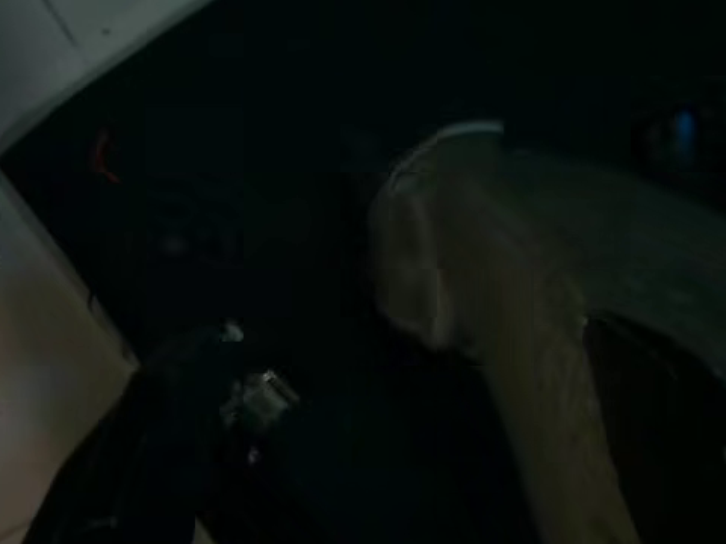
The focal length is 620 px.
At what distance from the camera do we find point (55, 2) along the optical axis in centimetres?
58.3

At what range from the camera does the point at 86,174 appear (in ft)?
1.943

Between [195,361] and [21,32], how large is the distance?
63.8 cm

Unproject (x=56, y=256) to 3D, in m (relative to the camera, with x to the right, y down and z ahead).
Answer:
(-0.320, -0.017, 0.633)

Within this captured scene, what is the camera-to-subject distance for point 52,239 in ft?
2.059

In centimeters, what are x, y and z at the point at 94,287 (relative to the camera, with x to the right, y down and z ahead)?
(-26.9, 1.6, 61.1)

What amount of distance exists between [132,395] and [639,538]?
0.239 ft

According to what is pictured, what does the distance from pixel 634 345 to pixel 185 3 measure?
1.913ft

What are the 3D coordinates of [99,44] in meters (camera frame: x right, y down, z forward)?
(-0.258, -0.223, 0.584)

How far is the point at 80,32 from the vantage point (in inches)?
23.01

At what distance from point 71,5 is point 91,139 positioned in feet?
0.444

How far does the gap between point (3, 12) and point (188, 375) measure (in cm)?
64.7

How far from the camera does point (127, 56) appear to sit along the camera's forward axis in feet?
1.900

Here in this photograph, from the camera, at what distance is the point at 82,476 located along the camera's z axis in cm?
7.0

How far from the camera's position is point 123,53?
0.579 m

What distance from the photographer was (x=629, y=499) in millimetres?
89

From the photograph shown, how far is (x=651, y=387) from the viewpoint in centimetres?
9.2
